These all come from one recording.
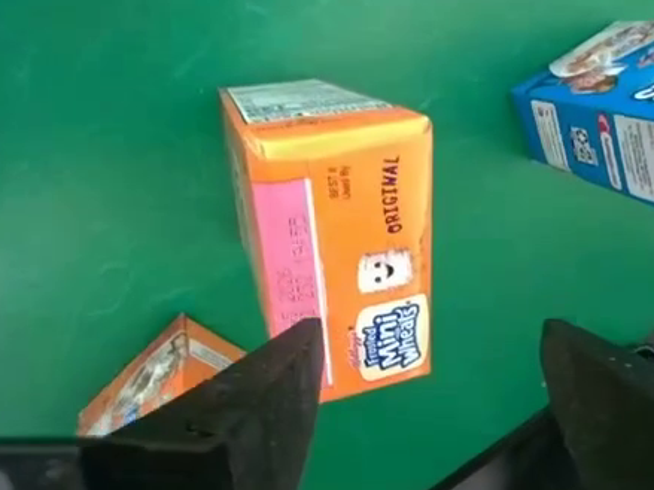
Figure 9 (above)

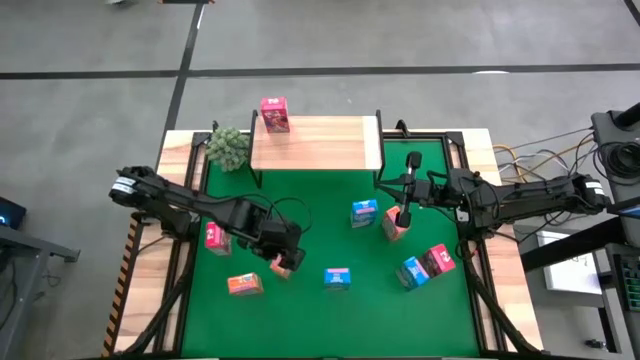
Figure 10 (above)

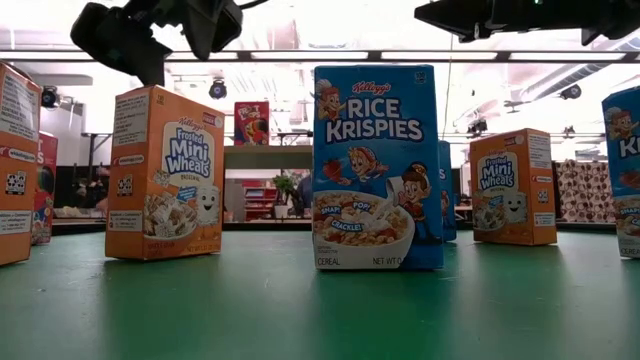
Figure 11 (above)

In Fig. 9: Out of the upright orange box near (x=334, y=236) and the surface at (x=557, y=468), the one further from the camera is the surface at (x=557, y=468).
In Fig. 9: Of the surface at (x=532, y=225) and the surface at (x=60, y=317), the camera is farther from the surface at (x=532, y=225).
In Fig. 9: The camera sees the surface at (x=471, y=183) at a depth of 25.3 cm.
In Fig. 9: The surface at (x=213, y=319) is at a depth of 24.9 cm.
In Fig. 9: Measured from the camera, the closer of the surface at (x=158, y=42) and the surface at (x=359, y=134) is the surface at (x=359, y=134).
